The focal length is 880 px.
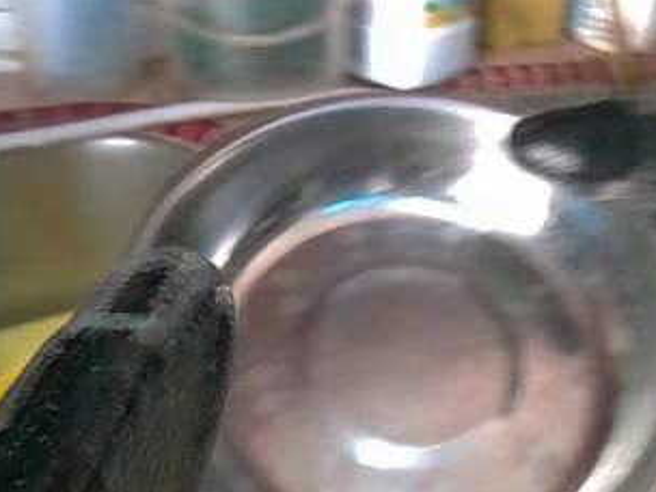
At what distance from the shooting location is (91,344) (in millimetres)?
76

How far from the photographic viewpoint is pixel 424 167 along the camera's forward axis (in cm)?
23.6

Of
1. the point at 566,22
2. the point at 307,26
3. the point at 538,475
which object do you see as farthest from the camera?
the point at 566,22

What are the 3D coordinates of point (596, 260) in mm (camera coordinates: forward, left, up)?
(229, -73, -4)

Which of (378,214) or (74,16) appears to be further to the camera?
(74,16)

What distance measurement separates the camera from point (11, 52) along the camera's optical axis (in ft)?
1.769

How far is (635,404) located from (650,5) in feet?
1.551

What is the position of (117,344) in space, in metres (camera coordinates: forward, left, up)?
(0.076, 0.018, -0.008)

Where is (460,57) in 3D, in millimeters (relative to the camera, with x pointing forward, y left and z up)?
(556, -87, 123)

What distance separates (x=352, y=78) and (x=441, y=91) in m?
0.058

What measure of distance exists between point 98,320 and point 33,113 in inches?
17.49

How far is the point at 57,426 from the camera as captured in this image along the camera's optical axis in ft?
0.220

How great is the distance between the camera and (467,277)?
236mm

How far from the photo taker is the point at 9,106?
1.644 ft

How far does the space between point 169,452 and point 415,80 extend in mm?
473

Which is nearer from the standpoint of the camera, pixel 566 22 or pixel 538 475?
pixel 538 475

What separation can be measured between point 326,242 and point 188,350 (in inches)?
5.85

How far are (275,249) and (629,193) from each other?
9.3 cm

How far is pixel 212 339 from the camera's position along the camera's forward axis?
0.310 feet

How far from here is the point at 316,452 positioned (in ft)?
0.707

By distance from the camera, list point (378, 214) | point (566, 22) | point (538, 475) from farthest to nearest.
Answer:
point (566, 22), point (378, 214), point (538, 475)

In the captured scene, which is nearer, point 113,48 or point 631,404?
point 631,404

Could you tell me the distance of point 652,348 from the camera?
8.50 inches
